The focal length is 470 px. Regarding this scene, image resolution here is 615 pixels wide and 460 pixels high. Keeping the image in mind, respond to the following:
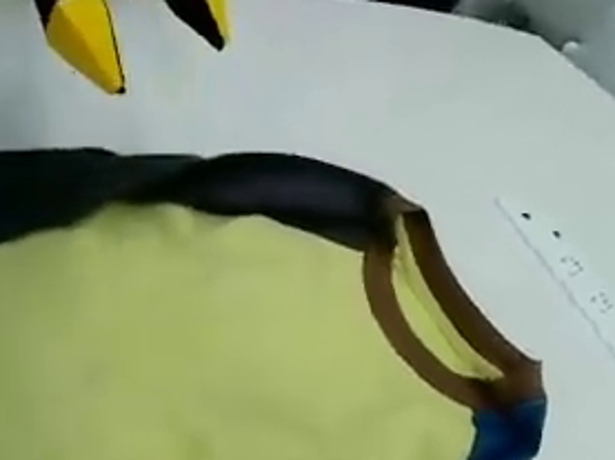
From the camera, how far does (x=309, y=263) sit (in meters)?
0.274

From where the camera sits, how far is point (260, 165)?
284mm

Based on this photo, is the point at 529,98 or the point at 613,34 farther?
the point at 613,34

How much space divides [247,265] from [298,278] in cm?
3.0

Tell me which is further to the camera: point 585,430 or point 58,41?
point 585,430

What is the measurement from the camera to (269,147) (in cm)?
35.4

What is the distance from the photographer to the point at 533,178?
16.92 inches

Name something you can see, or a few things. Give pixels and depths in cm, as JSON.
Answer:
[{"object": "collar", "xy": [436, 314], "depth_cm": 26.9}, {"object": "table", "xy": [500, 141], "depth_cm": 46.6}]

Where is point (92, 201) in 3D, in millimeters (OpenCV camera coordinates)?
(-125, -19, 253)

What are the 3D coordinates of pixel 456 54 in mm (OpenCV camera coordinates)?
(210, -260, 626)

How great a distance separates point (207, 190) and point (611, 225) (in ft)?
1.314

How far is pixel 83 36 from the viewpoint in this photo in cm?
16.3

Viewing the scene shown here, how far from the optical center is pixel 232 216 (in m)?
0.286

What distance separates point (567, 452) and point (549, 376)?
0.175 ft

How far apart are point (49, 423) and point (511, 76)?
70.1 centimetres

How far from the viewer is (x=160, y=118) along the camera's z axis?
352 mm

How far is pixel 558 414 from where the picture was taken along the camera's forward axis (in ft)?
0.798

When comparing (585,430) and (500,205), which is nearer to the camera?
(585,430)
